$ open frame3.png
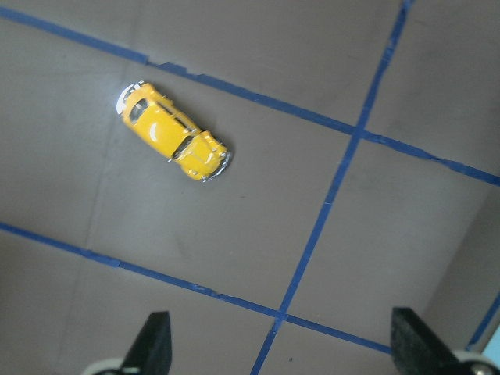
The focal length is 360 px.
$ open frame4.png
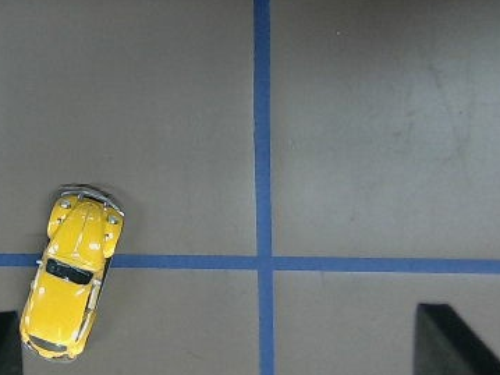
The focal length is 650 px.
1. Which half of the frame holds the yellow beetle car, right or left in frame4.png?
left
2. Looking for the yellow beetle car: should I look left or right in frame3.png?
left
